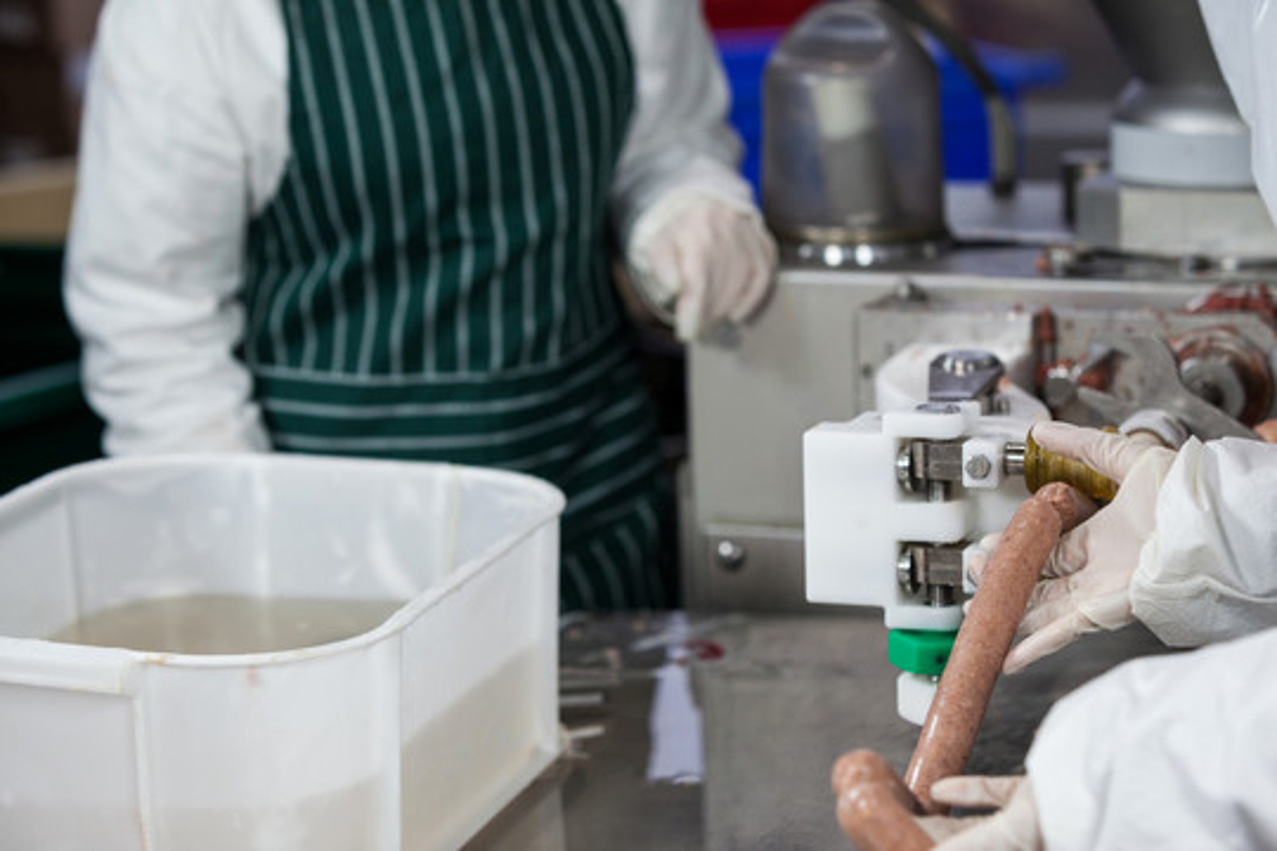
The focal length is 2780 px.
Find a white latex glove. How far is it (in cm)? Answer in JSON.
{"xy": [1091, 544], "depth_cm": 143.6}
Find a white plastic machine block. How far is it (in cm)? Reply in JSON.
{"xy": [890, 511], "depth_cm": 146.1}
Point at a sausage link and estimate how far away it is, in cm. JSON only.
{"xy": [989, 637], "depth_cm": 136.2}
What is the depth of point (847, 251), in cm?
194.7
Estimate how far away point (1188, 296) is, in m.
1.79
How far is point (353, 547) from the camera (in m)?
1.70
